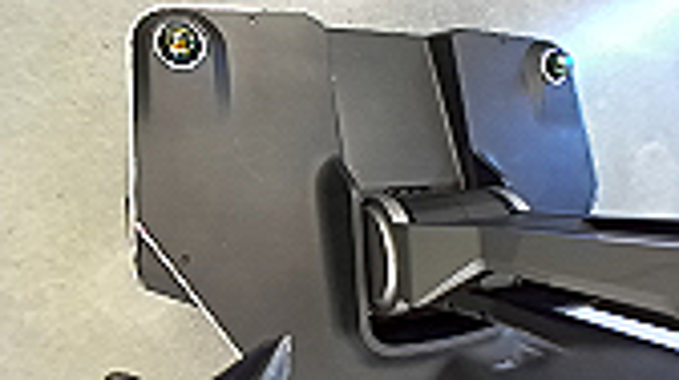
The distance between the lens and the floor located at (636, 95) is 109.7 cm.
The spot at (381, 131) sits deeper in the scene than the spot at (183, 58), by 10.5 cm.
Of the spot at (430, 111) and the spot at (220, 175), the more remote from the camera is the spot at (430, 111).
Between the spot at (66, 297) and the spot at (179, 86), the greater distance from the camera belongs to the spot at (66, 297).
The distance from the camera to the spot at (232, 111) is 41.9 cm.
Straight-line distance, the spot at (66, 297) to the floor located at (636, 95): 150.8 cm.
